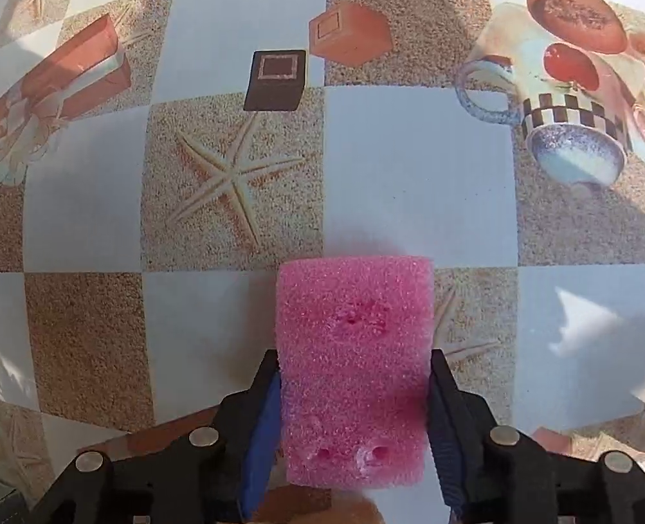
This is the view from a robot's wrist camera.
distance to pixel (581, 335) minus distance to pixel (527, 523): 0.06 metres
Euclidean the pink foam block @ (354, 370)–pixel (581, 335): 0.08 metres
d(pixel (527, 523), pixel (370, 22)): 0.14 metres
depth to the pink foam block @ (354, 370): 0.10 metres
sensor-to-pixel (243, 230) distance: 0.12 metres
pixel (370, 22) z-depth: 0.11 metres
